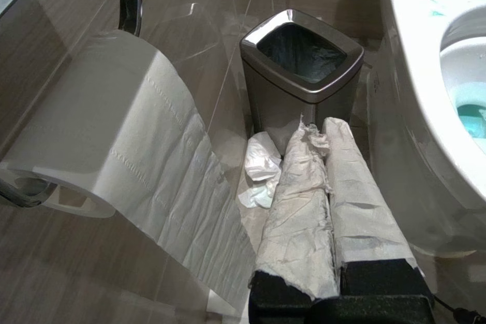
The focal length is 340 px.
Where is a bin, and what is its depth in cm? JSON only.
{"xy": [301, 58], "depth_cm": 80.8}
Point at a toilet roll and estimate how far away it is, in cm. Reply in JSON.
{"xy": [113, 141], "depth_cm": 19.2}
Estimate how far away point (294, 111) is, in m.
0.712
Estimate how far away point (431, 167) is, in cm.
45.4
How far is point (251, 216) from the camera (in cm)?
83.7
